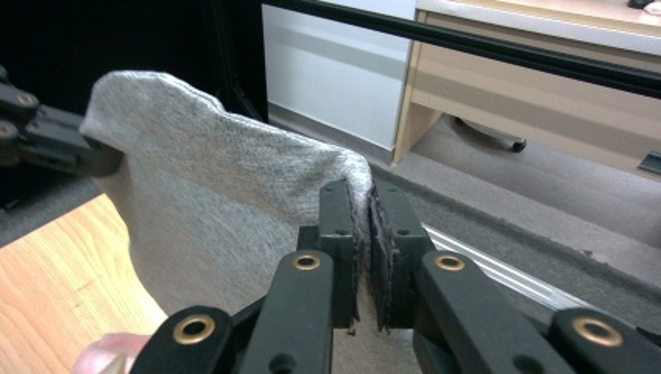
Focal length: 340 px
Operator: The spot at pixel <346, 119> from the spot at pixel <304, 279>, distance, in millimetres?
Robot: I get 1580 millimetres.
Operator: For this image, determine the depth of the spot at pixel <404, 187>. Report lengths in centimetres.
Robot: Approximately 146.2 centimetres.
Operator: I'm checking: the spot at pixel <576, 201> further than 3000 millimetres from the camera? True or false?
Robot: False
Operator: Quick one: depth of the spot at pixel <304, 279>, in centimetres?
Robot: It's about 6.3 centimetres away.
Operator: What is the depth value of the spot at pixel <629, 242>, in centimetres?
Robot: Somewhere near 125.1 centimetres.
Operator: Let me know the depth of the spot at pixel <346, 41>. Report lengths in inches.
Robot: I'd estimate 54.0 inches.
